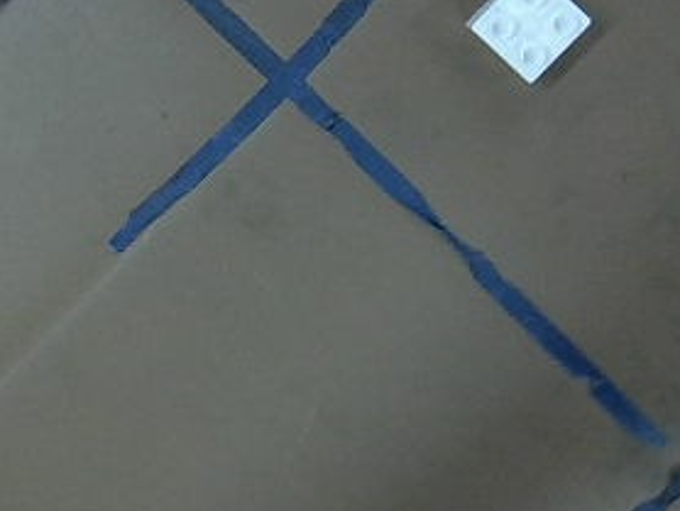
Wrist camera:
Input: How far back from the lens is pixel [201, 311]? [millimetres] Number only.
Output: 482
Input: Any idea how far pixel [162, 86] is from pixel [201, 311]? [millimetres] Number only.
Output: 97
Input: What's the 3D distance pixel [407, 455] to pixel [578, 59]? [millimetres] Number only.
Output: 179
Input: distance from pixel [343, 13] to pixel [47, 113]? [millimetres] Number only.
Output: 128
